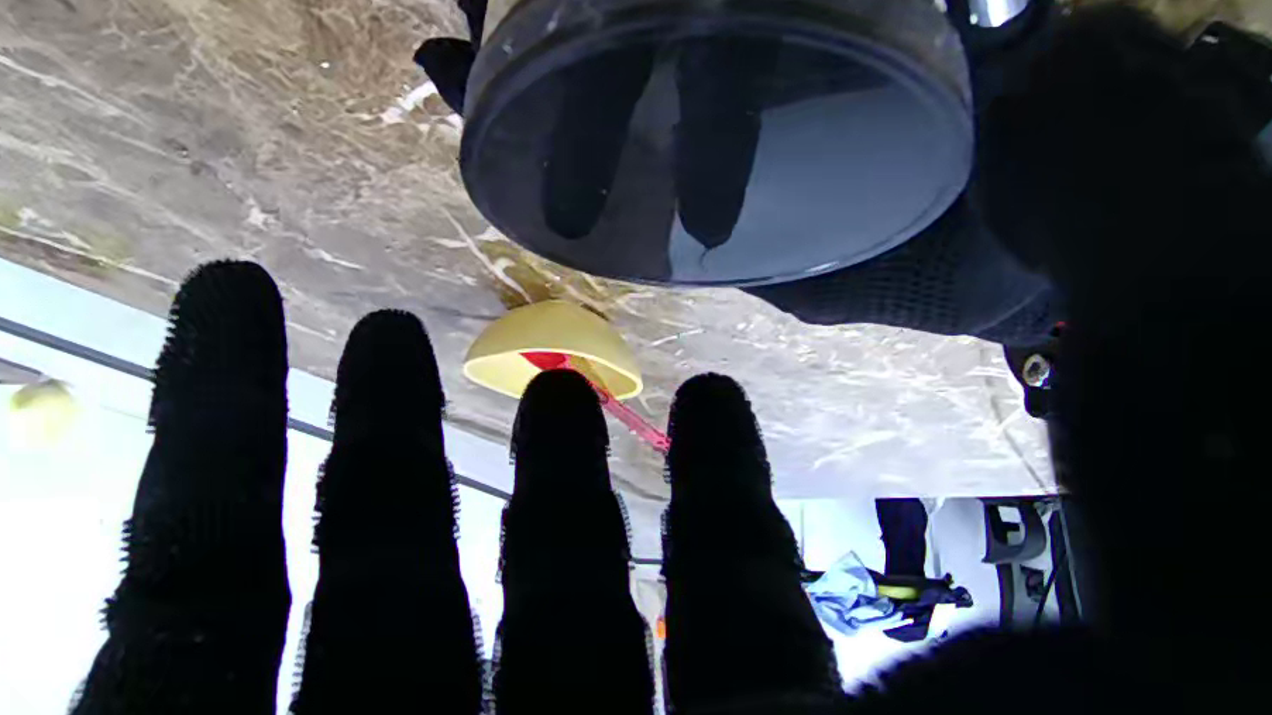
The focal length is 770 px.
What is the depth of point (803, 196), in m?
0.132
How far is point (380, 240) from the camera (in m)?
0.383
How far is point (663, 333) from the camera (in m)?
0.460
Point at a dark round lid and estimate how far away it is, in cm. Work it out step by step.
Pixel: (718, 113)
Opposite edges: (466, 105), (970, 116)
Size in the image = √((970 − 466)² + (116 − 105)²) = 504 px
Actual size ≈ 7.7 cm
Depth = focal length × actual size / size in the image = 770 × 7.7 / 504 = 11.8 cm
